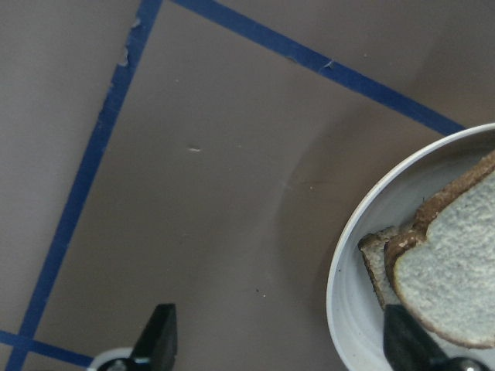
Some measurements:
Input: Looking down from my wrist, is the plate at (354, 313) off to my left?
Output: nope
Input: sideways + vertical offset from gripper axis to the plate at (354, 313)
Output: right by 0.057 m and down by 0.036 m
